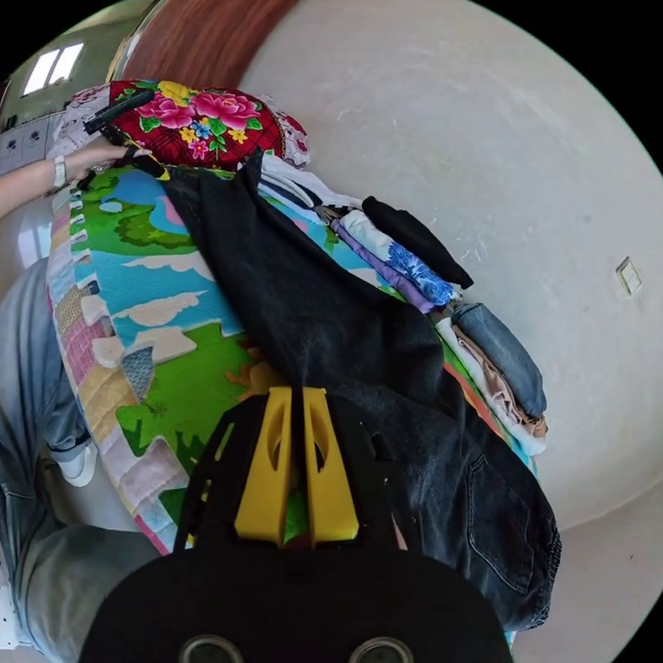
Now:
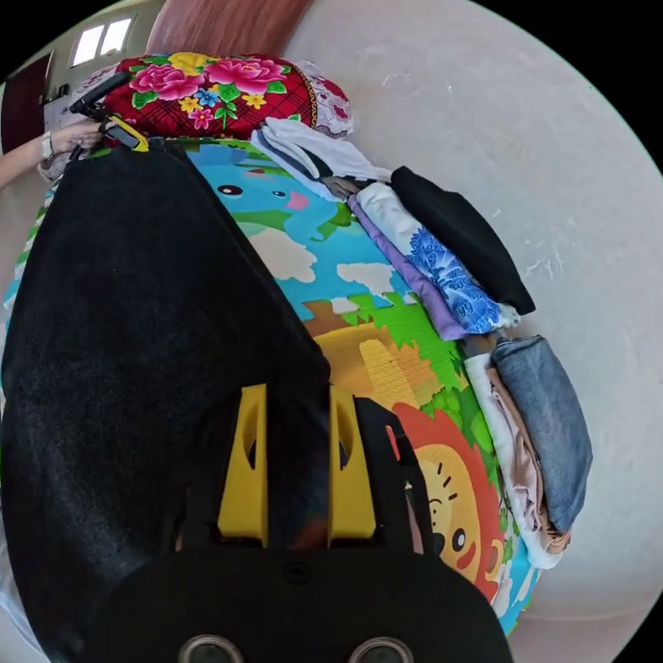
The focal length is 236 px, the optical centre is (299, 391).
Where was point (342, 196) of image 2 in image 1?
[326, 221]
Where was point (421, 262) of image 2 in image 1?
[397, 264]
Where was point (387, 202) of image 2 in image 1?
[366, 223]
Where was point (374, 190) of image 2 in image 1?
[354, 215]
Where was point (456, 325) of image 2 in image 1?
[427, 301]
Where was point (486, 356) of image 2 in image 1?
[448, 318]
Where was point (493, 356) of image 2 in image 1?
[453, 317]
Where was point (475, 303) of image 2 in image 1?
[437, 284]
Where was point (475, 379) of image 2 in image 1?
[445, 335]
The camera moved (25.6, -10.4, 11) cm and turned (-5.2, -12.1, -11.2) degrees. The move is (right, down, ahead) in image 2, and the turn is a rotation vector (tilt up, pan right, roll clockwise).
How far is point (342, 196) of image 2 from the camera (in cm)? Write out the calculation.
In image 1: (326, 221)
Lens distortion: too large to triangulate
Depth ≈ 52.8 cm
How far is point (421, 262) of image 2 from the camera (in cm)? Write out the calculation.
In image 1: (397, 264)
Lens distortion: too large to triangulate
Depth ≈ 41.5 cm
